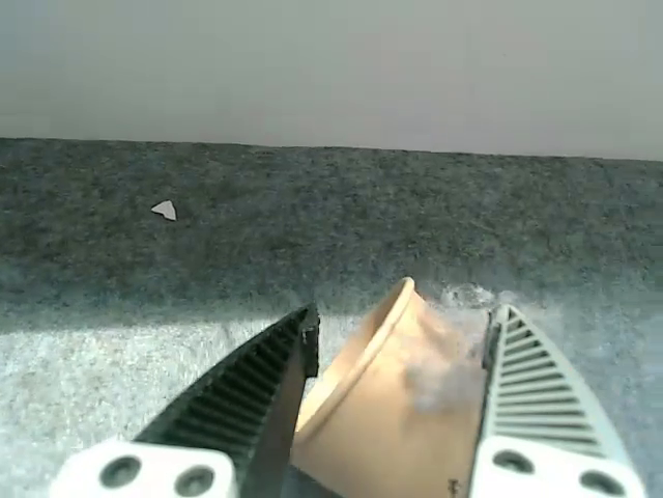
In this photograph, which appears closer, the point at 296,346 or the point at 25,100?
the point at 296,346

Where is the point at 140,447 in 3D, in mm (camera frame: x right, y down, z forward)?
(-32, 33, 78)

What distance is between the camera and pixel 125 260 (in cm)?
20.1

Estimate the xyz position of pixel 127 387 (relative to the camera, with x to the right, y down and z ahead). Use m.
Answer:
(-0.075, 0.051, 0.173)

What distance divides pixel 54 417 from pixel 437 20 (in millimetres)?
219

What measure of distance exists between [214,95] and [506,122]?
0.163m

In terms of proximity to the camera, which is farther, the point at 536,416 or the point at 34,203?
the point at 34,203

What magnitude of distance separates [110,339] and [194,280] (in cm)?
4.0

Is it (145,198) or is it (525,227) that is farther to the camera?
(525,227)

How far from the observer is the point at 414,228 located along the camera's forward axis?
0.247 meters

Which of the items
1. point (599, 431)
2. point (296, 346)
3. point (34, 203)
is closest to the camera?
point (599, 431)

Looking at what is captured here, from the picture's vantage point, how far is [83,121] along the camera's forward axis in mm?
223

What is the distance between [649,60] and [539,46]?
0.070 metres

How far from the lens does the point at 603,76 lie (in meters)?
0.253

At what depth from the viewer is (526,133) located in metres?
0.282

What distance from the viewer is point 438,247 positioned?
0.244 meters

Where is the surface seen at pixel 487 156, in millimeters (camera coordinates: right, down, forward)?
(97, -58, 292)

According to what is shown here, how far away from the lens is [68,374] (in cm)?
17.1

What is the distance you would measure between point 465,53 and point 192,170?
0.146 metres

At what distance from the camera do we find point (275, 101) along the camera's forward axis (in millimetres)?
231

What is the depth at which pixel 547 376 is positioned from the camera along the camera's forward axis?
0.096m

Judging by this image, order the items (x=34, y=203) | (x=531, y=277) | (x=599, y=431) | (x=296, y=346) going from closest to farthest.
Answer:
(x=599, y=431), (x=296, y=346), (x=34, y=203), (x=531, y=277)

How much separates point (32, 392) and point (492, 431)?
0.158m
